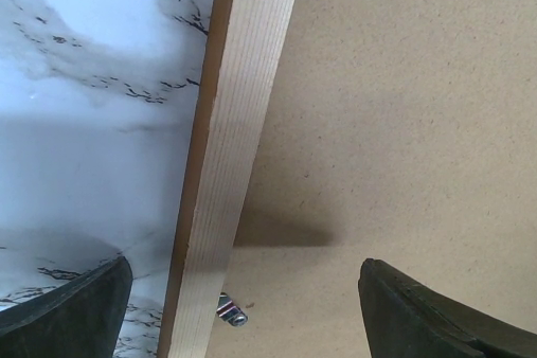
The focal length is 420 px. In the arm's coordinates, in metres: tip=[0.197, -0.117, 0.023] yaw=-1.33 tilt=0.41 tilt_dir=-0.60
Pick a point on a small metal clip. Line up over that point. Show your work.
Small metal clip: pixel (229, 310)
Spot straight below the gripper: (240, 257)
Error right in the image: about -0.006 m
Error up in the image: about -0.024 m
Image right, in the arm's axes = (cos(yaw), sin(yaw)) = (cos(-1.33), sin(-1.33)) = (0.238, -0.971)
Image up, in the arm's axes = (-sin(yaw), cos(yaw)) = (0.971, 0.238)
Move = error right * image right + error up * image up = -0.006 * (0.238, -0.971) + (-0.024) * (0.971, 0.238) = (-0.025, 0.000) m
New position = tip + move = (0.197, -0.117) + (-0.025, 0.000) = (0.172, -0.117) m
Distance to move = sqrt((-0.025)^2 + 0.000^2) = 0.025 m
Lined up to begin with (within 0.02 m)? 0.025 >= 0.02, so no
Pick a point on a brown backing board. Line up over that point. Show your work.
Brown backing board: pixel (431, 138)
Spot straight below the gripper: (240, 257)
Error right in the image: about 0.073 m
Error up in the image: about 0.039 m
Image right, in the arm's axes = (cos(yaw), sin(yaw)) = (cos(-1.33), sin(-1.33)) = (0.238, -0.971)
Image up, in the arm's axes = (-sin(yaw), cos(yaw)) = (0.971, 0.238)
Move = error right * image right + error up * image up = 0.073 * (0.238, -0.971) + 0.039 * (0.971, 0.238) = (0.055, -0.062) m
New position = tip + move = (0.197, -0.117) + (0.055, -0.062) = (0.252, -0.179) m
Distance to move = sqrt(0.055^2 + (-0.062)^2) = 0.083 m
Lined up to begin with (within 0.02 m)? 0.083 >= 0.02, so no
